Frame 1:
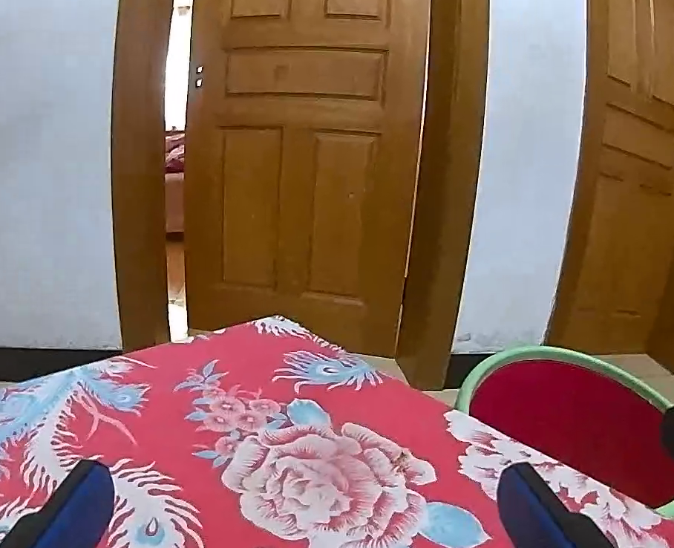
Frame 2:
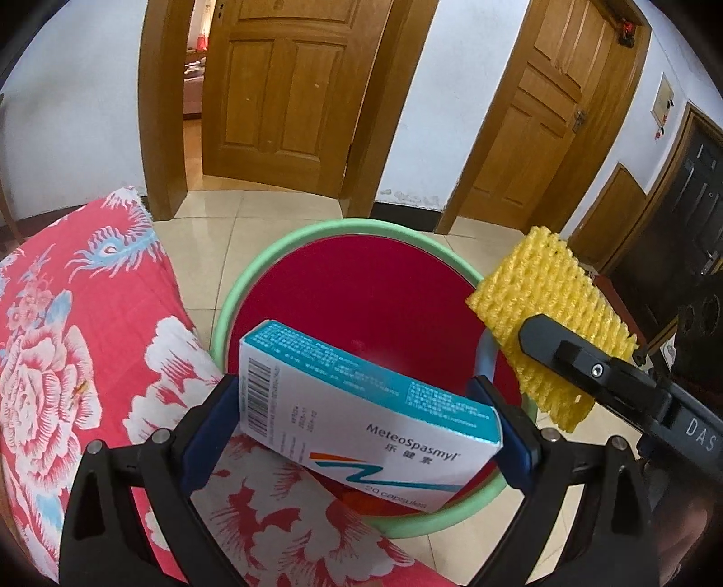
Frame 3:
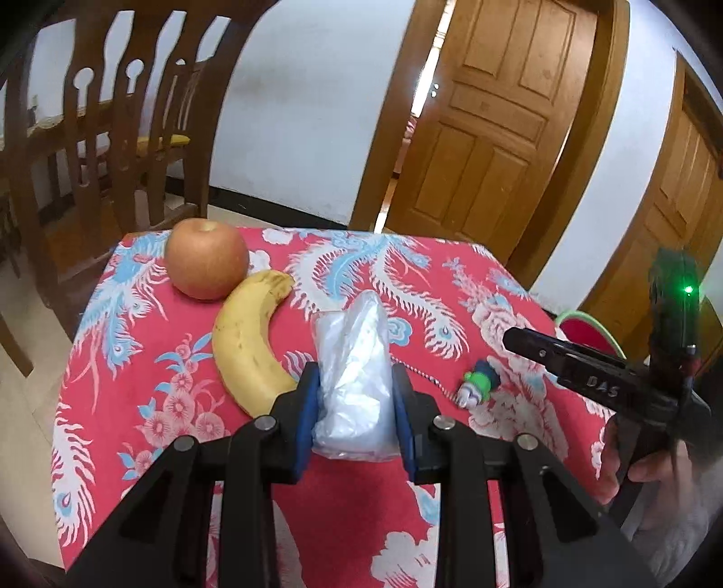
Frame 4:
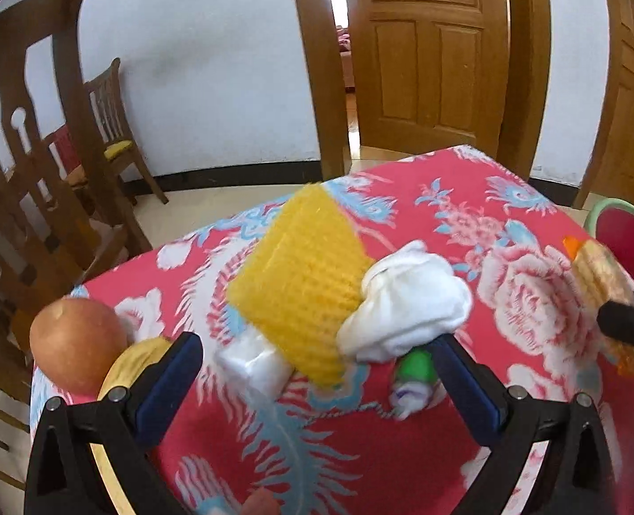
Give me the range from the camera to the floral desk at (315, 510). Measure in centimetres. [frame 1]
~21.2cm
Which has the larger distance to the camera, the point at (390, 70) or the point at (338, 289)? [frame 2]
the point at (390, 70)
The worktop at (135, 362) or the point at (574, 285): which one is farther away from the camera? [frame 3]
the point at (574, 285)
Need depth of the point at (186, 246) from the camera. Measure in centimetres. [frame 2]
~91.3cm
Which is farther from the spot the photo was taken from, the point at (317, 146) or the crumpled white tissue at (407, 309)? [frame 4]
the point at (317, 146)
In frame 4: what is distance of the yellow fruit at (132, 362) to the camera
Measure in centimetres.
~12.0cm
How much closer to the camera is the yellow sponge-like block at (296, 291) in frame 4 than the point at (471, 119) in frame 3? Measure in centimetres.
103.8cm
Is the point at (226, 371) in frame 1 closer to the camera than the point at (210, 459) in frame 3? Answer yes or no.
no
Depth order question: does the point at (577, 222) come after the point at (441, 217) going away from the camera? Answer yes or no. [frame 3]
no
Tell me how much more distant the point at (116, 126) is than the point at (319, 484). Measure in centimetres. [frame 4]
~93.5cm
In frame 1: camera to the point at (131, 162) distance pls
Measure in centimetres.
~106.0cm
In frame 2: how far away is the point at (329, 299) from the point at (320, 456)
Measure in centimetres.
~21.0cm
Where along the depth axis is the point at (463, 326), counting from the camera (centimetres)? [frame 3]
~28.0cm
